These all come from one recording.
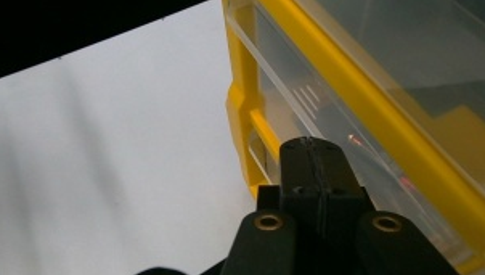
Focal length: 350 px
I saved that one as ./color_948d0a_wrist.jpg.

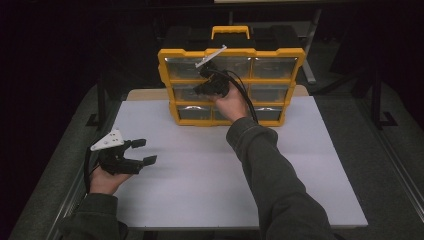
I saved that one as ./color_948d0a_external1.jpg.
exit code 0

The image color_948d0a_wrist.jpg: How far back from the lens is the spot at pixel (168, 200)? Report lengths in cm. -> 30.8 cm
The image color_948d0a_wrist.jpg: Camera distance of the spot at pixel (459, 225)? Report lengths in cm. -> 6.1 cm
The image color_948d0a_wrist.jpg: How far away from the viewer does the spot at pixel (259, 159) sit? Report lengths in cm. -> 22.2 cm
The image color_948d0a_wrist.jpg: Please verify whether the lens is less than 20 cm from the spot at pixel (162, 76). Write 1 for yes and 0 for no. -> 0
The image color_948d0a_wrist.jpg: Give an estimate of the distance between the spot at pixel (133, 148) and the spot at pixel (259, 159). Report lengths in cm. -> 16.2 cm
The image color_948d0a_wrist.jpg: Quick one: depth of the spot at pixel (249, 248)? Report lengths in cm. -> 6.5 cm
